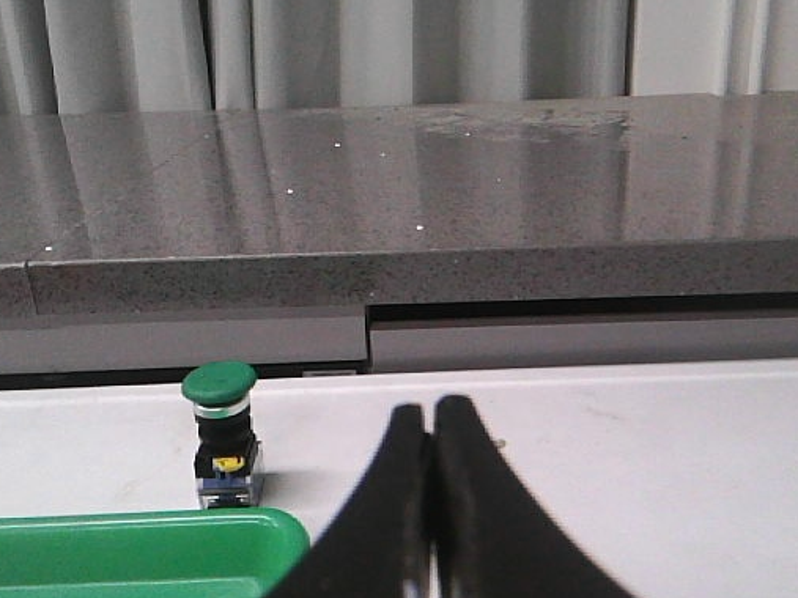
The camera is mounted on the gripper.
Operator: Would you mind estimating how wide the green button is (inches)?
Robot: 1.4in.
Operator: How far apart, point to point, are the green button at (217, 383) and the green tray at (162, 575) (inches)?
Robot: 3.7in.
